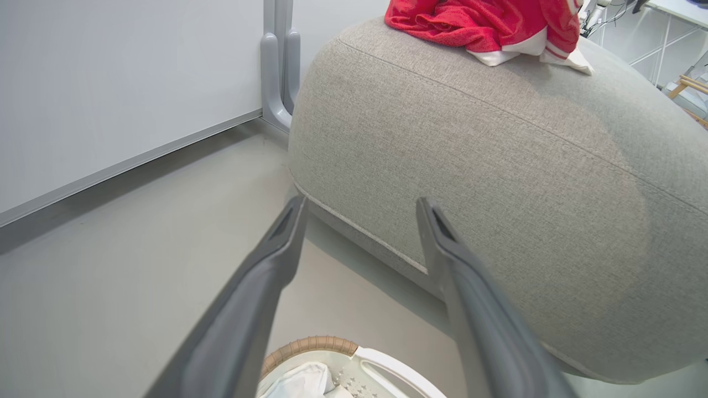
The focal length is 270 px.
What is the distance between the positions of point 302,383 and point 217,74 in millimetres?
501

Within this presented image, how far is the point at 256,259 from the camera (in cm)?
7.3

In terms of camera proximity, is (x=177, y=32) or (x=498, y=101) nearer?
(x=498, y=101)

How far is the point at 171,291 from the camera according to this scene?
369mm

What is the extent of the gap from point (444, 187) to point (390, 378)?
18.7cm

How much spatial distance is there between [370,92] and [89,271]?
0.457 m

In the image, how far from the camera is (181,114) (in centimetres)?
46.2

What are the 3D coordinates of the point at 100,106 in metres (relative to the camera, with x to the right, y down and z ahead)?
(-0.354, -0.114, 0.353)

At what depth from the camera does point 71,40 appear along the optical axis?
29.1 centimetres

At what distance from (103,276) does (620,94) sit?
0.695 metres

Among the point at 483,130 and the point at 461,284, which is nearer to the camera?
the point at 461,284

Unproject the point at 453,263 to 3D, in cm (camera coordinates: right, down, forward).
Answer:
(2.8, 2.1, 7.6)

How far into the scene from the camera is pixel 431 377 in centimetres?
36.6

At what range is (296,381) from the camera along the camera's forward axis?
0.792 ft

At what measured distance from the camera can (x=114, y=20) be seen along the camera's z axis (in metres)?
0.318

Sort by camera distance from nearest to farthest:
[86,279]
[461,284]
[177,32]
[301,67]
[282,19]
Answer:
[461,284], [86,279], [177,32], [282,19], [301,67]

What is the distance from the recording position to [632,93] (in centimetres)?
29.7

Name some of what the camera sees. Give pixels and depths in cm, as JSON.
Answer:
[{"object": "grey seat", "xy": [498, 166], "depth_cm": 25.0}, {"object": "grey post", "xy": [280, 61], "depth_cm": 58.9}, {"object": "basket", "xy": [309, 347], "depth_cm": 23.0}]
